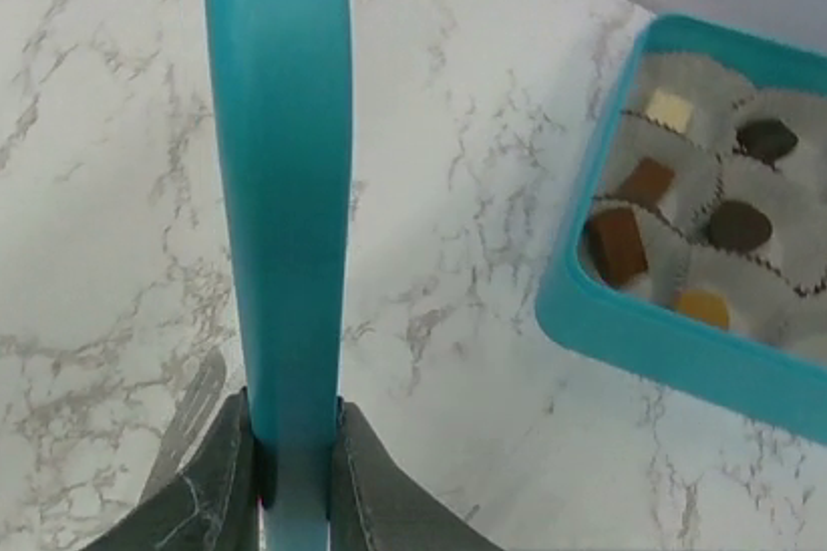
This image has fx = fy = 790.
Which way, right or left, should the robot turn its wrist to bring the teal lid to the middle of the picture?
Left
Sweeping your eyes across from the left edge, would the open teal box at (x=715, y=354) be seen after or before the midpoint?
After
